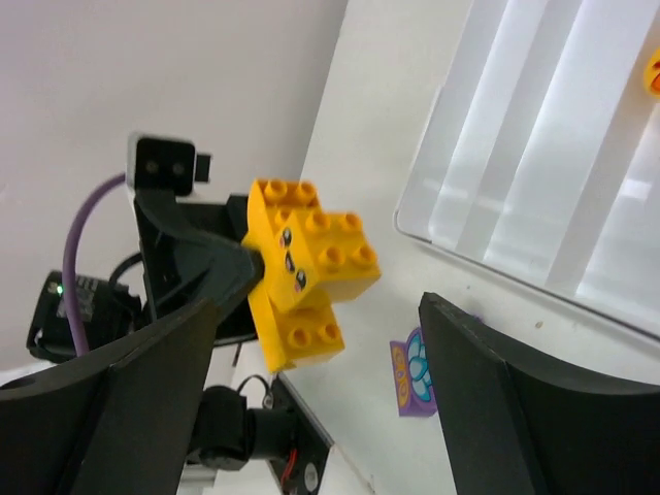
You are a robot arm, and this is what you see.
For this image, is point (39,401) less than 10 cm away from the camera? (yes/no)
yes
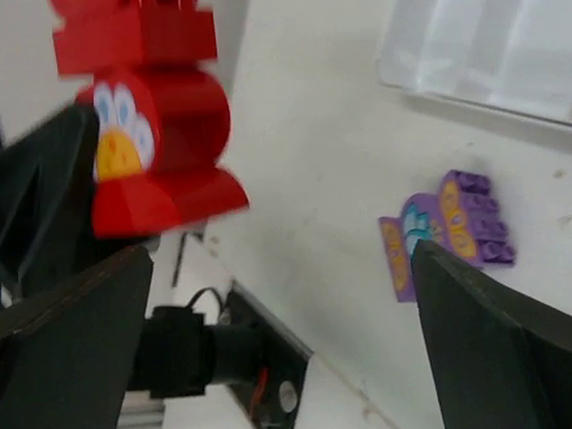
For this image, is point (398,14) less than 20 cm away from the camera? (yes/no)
no
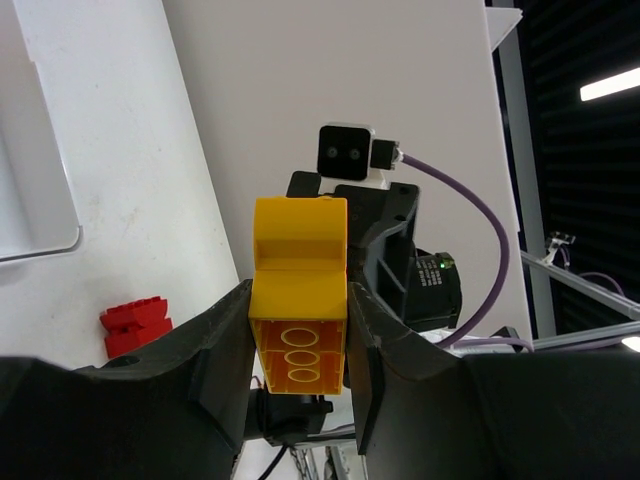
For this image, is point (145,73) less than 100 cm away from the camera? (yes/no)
yes
